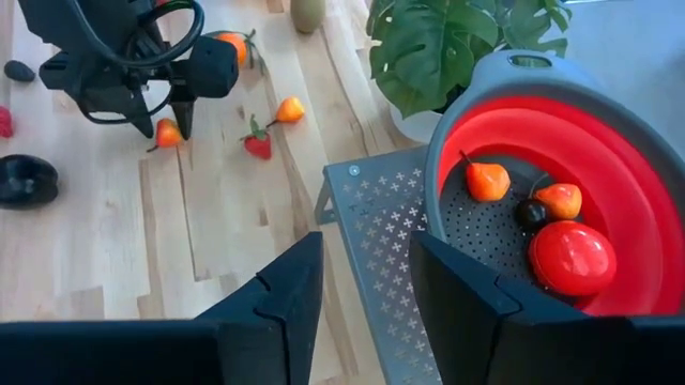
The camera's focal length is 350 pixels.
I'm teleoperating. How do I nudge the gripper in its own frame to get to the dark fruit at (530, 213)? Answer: Right by 0.141 meters, down by 0.058 meters, forward by 0.158 meters.
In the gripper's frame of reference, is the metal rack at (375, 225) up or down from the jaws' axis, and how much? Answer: Down by 0.066 meters.
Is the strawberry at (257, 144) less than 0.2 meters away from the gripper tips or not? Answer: No.
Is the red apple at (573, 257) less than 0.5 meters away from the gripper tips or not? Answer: Yes.
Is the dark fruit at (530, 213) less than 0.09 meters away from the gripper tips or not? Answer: No.
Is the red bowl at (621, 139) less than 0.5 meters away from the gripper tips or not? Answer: Yes.
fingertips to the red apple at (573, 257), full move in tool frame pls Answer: Right by 0.153 meters, down by 0.073 meters, forward by 0.116 meters.
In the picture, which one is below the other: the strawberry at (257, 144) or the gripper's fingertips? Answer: The gripper's fingertips.
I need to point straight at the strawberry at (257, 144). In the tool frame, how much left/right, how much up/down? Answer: Left by 0.109 meters, down by 0.038 meters.
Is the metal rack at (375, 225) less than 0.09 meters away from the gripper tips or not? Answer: No.
